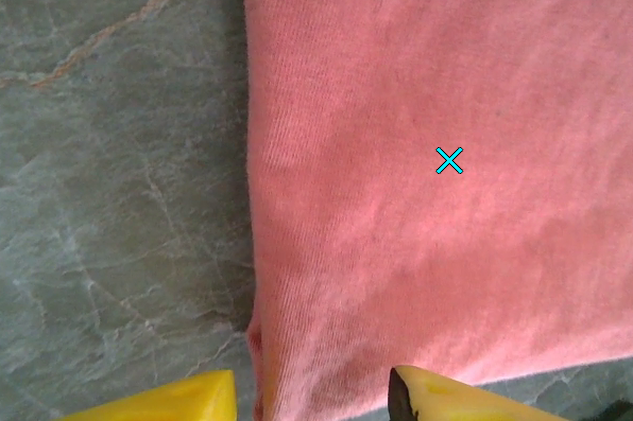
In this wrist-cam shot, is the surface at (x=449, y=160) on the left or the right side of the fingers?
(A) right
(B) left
(A)

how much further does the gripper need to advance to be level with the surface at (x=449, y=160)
3.5 centimetres

